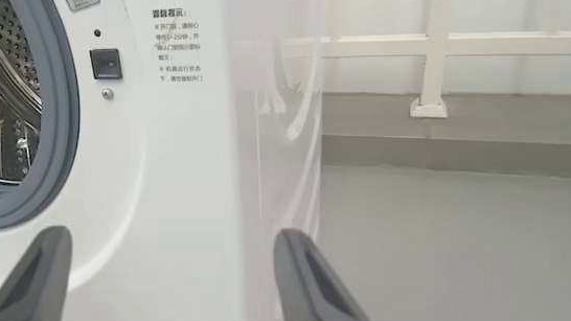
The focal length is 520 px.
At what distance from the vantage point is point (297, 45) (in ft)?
1.770

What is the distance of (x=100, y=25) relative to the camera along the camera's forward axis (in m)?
0.347

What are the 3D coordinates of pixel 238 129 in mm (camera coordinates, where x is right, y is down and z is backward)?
(-32, -22, -352)

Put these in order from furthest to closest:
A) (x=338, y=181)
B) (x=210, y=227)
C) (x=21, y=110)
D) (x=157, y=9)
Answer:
(x=338, y=181) → (x=21, y=110) → (x=210, y=227) → (x=157, y=9)

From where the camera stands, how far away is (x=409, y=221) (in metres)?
1.025

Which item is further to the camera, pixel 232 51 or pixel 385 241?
pixel 385 241

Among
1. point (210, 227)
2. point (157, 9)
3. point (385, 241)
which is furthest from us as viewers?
point (385, 241)

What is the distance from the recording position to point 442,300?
833 millimetres

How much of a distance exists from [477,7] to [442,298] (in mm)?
679

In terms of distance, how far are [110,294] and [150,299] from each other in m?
0.041

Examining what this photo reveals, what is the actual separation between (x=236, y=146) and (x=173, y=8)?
99 millimetres

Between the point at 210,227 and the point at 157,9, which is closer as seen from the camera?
the point at 157,9

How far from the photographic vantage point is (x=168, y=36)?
32.2 centimetres

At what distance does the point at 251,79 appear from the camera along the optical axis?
1.210 ft

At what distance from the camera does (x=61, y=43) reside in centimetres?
36.0

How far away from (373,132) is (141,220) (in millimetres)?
880

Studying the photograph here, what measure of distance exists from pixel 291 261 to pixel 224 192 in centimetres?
27.0

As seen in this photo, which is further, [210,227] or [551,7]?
[551,7]

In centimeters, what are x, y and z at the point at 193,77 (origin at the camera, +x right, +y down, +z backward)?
(-5.9, -5.4, -33.2)

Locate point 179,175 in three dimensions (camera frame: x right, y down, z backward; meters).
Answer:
(-0.076, 0.010, -0.366)

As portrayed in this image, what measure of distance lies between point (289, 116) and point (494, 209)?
2.159ft

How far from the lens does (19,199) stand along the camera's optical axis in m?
0.429

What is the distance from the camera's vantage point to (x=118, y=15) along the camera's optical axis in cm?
34.1
